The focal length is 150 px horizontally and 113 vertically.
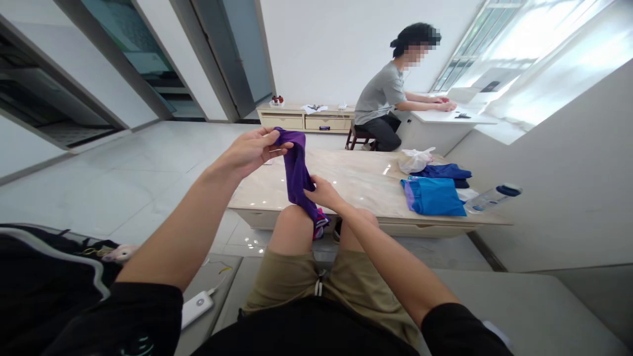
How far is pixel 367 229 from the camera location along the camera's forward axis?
0.31 meters

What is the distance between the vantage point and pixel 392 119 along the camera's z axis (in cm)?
143.8

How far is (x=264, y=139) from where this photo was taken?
0.887 feet

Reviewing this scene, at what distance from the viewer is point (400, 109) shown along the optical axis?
47.25 inches

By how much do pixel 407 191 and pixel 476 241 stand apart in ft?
2.66

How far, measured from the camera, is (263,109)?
2131 millimetres

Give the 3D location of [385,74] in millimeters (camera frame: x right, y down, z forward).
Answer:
(537, -1045, 1160)

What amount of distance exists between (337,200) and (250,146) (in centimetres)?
25.3

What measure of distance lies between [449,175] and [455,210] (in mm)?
280

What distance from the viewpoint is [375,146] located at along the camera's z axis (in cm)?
166.5

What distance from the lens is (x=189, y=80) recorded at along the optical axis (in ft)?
6.97

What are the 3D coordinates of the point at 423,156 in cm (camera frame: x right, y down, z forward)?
(64.7, -17.3, 90.6)

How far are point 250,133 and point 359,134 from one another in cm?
142.7

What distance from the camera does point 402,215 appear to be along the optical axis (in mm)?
712

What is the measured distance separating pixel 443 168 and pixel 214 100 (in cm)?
313.8

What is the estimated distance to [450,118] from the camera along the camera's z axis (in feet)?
3.52

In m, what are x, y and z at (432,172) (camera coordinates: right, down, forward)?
(0.692, -0.051, 0.897)

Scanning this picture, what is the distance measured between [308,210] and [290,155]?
9.33 inches
